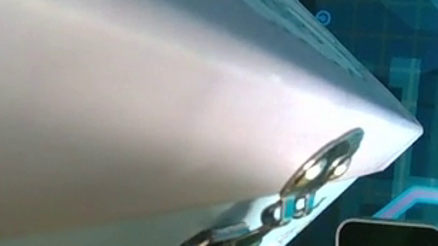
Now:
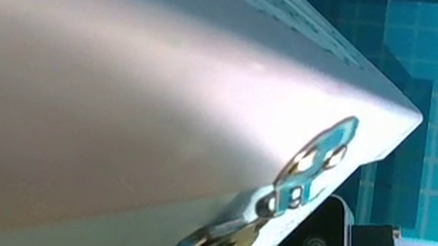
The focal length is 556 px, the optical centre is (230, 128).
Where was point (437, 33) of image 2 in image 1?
out of view
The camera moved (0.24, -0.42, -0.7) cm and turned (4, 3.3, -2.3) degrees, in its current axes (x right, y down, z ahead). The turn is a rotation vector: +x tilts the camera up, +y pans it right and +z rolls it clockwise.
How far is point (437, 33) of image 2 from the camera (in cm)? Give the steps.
Same point in image 1: out of view, so can't triangulate
Estimated depth: about 64.0 cm
